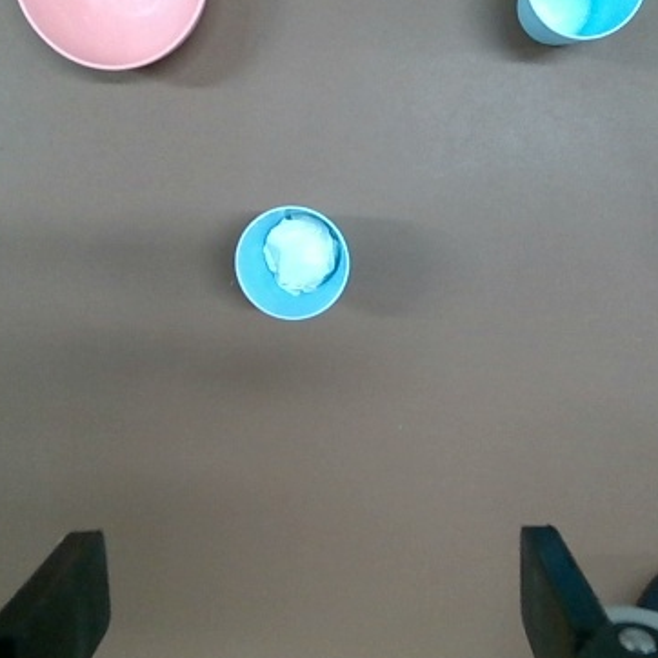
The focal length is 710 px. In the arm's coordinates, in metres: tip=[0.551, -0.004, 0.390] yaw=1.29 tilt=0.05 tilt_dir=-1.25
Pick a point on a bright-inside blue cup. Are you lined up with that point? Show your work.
Bright-inside blue cup: pixel (279, 304)
Spot straight below the gripper: (365, 284)
Error right in the picture ≈ -0.063 m
Error up in the picture ≈ -0.009 m
Picture right, in the arm's axes = (cos(yaw), sin(yaw)) = (cos(1.29), sin(1.29)) = (0.277, 0.961)
Picture up, in the arm's axes = (-sin(yaw), cos(yaw)) = (-0.961, 0.277)
Move = error right × picture right + error up × picture up = -0.063 × (0.277, 0.961) + (-0.009) × (-0.961, 0.277) = (-0.009, -0.063) m
New position = tip + move = (0.551, -0.004) + (-0.009, -0.063) = (0.542, -0.067) m
Length of the move = √((-0.009)² + (-0.063)²) = 0.064 m
Lined up (within 0.02 m)? 0.064 ≥ 0.02, so no
